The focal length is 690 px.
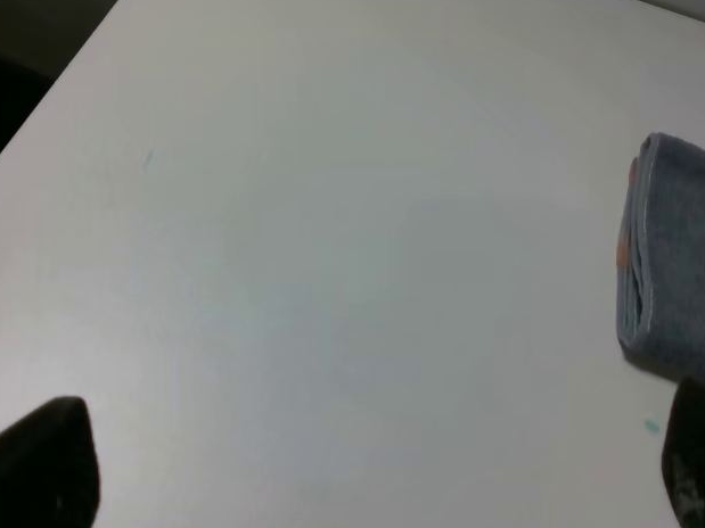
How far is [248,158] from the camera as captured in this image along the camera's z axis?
479mm

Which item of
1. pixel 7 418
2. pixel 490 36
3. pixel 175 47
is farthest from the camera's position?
pixel 490 36

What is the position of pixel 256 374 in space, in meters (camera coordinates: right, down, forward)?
(-0.053, 0.062, 0.385)

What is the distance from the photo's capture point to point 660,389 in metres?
0.425

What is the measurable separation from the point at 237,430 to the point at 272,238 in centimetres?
13.1

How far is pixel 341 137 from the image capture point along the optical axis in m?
0.507

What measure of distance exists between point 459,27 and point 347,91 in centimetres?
14.4

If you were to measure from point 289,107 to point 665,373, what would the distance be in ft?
1.035

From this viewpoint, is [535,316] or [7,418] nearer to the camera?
[7,418]

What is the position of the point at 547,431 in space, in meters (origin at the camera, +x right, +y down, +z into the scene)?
(0.111, 0.096, 0.395)

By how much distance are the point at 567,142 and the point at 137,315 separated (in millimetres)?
352

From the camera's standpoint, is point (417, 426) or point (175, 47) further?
point (175, 47)

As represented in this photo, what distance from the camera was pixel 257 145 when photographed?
48.8 cm

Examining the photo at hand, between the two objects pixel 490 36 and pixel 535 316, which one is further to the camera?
pixel 490 36

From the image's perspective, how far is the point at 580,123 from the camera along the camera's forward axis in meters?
0.563

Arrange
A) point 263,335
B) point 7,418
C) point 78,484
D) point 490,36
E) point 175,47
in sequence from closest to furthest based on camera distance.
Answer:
point 78,484 → point 7,418 → point 263,335 → point 175,47 → point 490,36

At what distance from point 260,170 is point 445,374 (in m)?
0.189

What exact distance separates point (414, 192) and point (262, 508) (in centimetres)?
24.0

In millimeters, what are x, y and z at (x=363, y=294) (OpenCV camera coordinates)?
(7, 19, 429)

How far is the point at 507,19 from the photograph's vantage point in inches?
24.93

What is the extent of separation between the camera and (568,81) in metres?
0.594

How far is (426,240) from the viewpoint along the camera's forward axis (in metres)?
0.463

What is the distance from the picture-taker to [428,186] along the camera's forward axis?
49.3 centimetres
